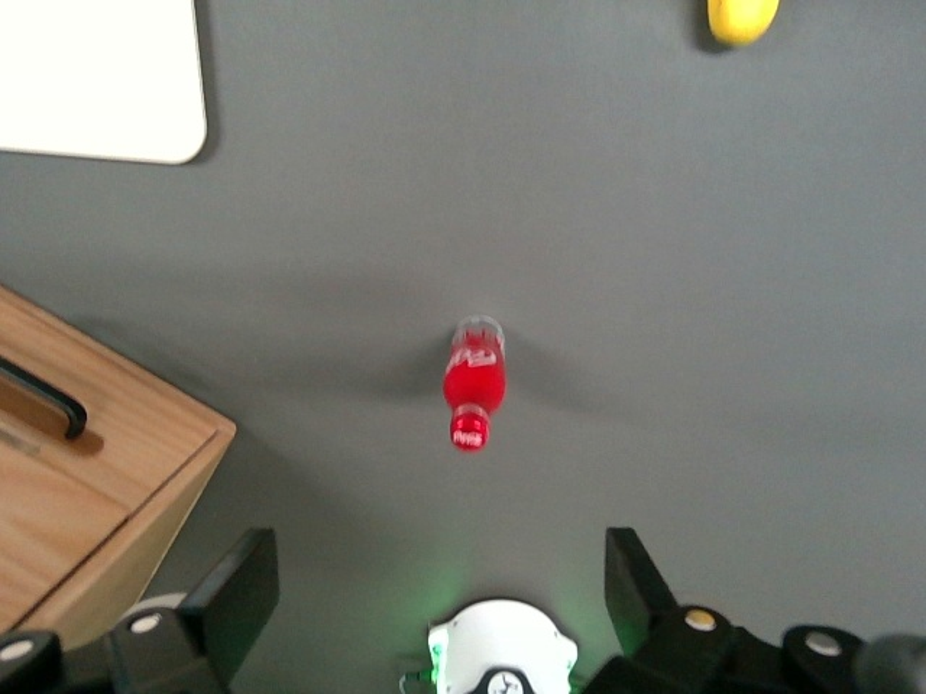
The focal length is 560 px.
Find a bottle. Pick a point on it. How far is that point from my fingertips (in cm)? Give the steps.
Where the fingertips would meet: pixel (434, 539), depth: about 15.5 cm
Bottle: pixel (473, 376), depth: about 43.9 cm
Forward = object depth - fingertip depth = 43.9 - 15.5 = 28.4 cm
Right of the fingertips: about 1.3 cm
Down from the fingertips: about -3.1 cm
Distance = sqrt(forward^2 + right^2 + down^2) = sqrt(28.4^2 + 1.3^2 + (-3.1)^2) = 28.6 cm
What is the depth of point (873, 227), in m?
0.504
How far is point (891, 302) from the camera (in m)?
0.528
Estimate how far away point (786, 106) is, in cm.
47.0
